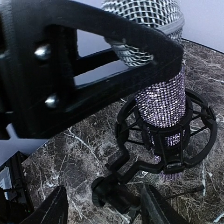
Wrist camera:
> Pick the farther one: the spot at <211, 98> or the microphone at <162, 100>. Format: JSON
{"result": "spot at <211, 98>"}
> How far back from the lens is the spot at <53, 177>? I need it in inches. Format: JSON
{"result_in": 14.1}
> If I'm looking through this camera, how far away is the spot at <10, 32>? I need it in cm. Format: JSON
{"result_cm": 4.3}
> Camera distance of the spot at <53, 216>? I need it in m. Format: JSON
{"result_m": 0.069}
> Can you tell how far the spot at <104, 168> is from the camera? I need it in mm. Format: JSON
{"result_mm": 332}
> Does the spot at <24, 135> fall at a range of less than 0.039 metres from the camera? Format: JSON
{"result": false}
